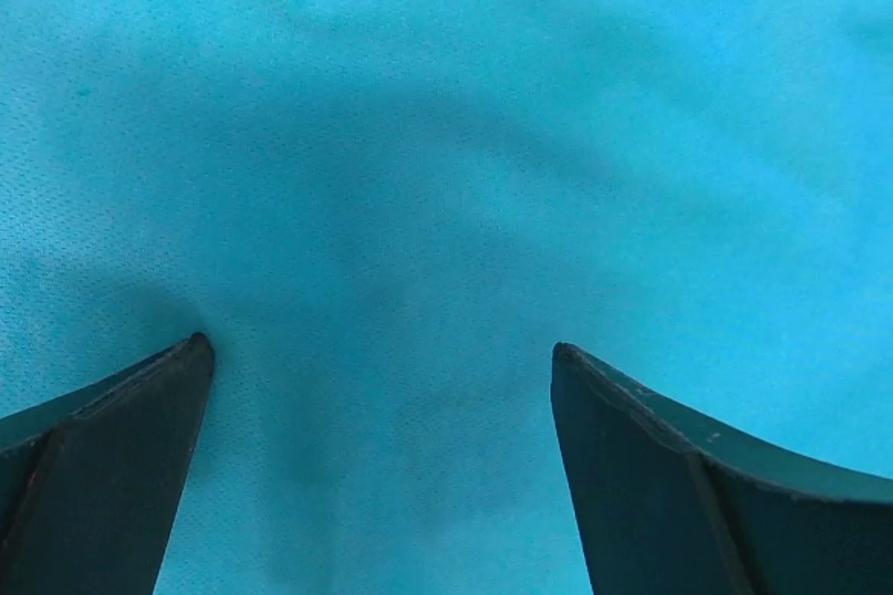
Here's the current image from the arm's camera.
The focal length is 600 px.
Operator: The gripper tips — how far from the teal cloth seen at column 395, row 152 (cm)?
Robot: 5.0 centimetres in a straight line.
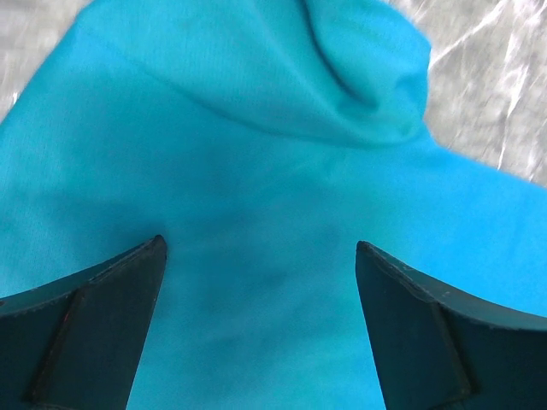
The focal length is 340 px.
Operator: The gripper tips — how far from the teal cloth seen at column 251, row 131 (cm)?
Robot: 5.3 centimetres in a straight line.
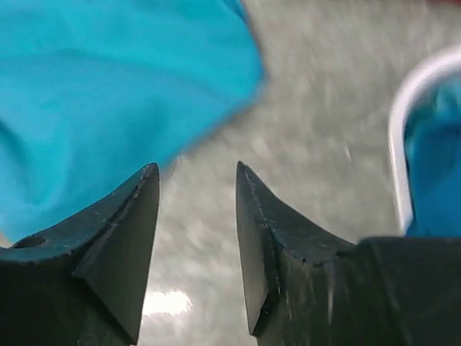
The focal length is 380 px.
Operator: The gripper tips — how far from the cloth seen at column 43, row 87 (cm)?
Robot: 34.5 centimetres in a straight line.
